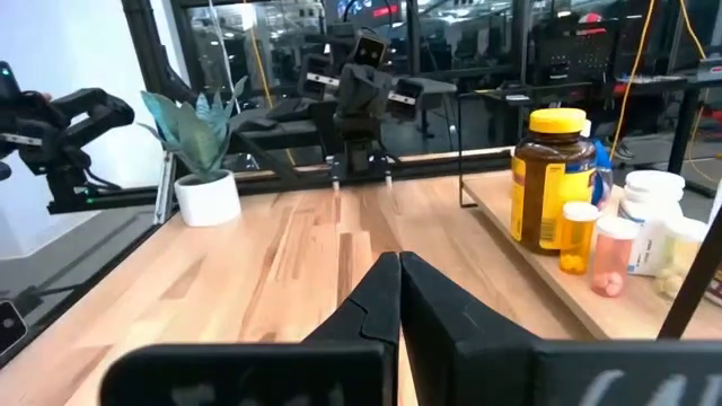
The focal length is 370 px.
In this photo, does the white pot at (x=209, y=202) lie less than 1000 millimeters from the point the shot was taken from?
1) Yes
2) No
1

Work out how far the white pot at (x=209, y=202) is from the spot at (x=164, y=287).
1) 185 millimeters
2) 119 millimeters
1

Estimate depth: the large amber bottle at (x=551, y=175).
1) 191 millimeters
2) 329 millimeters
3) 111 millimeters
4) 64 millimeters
2

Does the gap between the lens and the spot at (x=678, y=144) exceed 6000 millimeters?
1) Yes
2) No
2

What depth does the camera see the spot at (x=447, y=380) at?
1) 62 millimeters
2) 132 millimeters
1

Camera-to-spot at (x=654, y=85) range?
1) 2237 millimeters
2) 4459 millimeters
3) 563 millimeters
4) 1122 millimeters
1

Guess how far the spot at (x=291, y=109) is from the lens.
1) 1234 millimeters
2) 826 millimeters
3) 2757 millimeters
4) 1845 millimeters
1

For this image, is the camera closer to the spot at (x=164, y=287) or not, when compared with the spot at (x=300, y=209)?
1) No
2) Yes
2

